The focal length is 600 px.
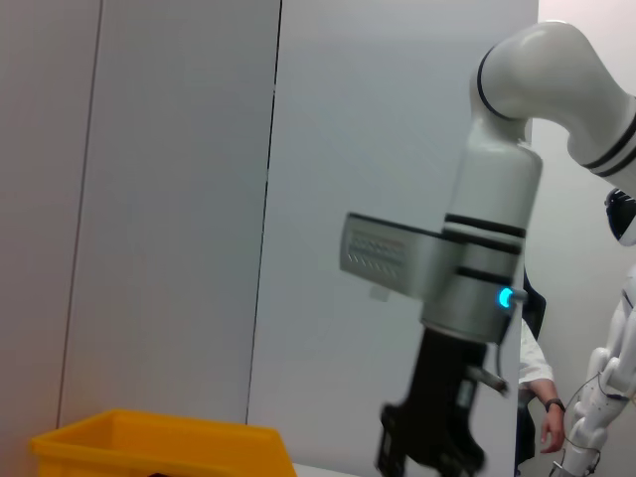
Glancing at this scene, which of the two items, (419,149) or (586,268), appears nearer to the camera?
(419,149)

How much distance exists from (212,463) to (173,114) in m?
0.402

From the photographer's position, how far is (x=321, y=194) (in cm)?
95.0

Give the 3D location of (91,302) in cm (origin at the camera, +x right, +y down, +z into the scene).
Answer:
(-22.2, 6.2, 61.8)

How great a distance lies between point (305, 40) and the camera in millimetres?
980

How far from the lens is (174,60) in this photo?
2.399 feet

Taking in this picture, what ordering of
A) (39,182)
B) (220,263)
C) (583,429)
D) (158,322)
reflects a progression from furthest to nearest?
(583,429)
(220,263)
(158,322)
(39,182)

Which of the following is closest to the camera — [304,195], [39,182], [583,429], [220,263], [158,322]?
[39,182]

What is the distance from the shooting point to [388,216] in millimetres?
915

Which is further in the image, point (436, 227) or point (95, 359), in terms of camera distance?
point (436, 227)

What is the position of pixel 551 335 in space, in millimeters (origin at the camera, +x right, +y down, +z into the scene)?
(956, 376, 2435)

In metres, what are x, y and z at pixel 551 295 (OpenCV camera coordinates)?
(0.959, 0.218, 2.441)

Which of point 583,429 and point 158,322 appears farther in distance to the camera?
point 583,429

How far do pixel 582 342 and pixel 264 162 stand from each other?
1897 millimetres

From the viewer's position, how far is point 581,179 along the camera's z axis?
7.988 ft

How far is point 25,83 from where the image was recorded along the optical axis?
0.528 m

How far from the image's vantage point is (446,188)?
0.893 m

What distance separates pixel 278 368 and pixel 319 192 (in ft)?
0.930

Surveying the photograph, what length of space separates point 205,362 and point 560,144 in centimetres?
207.9

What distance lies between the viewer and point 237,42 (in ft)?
2.854

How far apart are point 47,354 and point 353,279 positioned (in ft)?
1.554

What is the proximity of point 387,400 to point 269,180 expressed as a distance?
1.272 feet

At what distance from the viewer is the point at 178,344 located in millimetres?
769
